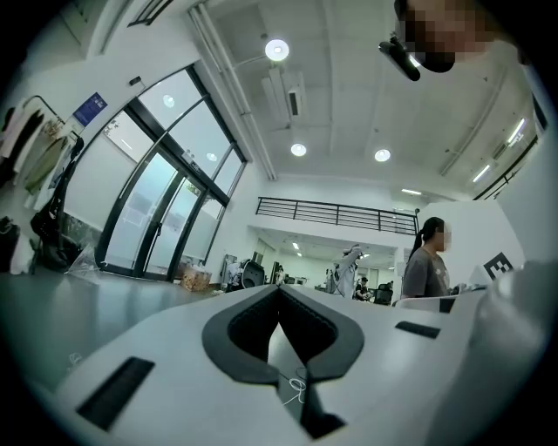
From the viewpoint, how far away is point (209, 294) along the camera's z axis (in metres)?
2.669

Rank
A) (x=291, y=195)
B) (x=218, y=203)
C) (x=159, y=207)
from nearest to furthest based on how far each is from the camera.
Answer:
(x=159, y=207)
(x=218, y=203)
(x=291, y=195)

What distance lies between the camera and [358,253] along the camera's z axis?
1555 millimetres

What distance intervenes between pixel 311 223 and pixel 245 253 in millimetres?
2811

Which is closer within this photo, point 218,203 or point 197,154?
point 197,154

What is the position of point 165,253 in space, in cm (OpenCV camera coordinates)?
(-239.6, 69.0, 227.9)

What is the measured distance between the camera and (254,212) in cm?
523.9

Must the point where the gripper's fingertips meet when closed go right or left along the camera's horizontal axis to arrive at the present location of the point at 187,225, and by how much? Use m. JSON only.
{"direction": "left", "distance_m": 2.131}

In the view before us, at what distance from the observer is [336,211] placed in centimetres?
445.1

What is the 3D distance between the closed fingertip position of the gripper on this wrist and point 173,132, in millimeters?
3383

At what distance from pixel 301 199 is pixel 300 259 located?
4.705m

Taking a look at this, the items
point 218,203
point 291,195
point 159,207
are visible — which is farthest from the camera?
point 291,195

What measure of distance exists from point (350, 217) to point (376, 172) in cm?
256.9

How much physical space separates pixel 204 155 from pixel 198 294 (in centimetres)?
332.8

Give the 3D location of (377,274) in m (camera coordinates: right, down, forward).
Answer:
(6.636, 3.611, 7.227)

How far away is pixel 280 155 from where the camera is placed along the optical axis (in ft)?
18.863

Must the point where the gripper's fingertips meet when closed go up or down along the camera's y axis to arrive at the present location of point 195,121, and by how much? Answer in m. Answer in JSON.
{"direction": "up", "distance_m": 2.402}

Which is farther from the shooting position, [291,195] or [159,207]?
[291,195]

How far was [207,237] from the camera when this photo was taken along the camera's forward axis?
3430 millimetres

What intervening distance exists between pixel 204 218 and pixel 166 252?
4.208ft

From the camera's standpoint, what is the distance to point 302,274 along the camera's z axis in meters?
7.836

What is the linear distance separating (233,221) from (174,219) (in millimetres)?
1828

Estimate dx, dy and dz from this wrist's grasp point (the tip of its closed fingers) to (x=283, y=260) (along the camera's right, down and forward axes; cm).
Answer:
(40.3, 258.7, 834.7)

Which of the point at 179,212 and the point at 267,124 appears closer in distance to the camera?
the point at 179,212

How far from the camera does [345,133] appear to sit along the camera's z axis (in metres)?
4.085

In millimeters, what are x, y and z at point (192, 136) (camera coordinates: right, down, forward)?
(-1967, -1958, 2427)

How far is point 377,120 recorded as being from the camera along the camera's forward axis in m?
3.138
